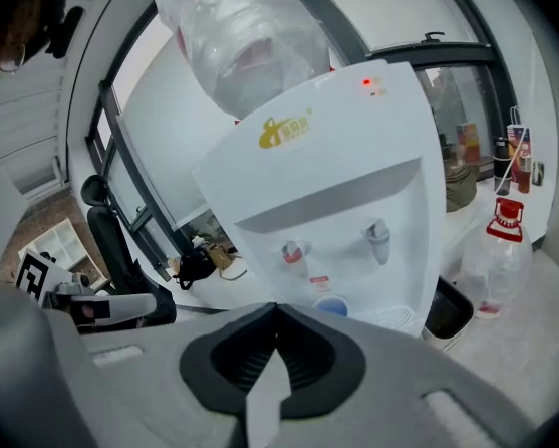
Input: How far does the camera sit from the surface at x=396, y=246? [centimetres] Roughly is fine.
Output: 19 cm
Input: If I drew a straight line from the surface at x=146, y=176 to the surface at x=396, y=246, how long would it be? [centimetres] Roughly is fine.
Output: 170 cm
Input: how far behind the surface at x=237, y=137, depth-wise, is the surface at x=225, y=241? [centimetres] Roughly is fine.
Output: 113 cm
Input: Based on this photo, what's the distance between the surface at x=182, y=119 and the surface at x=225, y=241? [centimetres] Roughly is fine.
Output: 100 cm
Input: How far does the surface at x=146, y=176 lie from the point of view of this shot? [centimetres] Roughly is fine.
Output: 107 cm
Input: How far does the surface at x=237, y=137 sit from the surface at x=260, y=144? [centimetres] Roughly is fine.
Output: 3 cm
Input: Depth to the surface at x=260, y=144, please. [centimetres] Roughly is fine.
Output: 15 cm
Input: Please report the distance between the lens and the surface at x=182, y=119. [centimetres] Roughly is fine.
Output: 77 cm
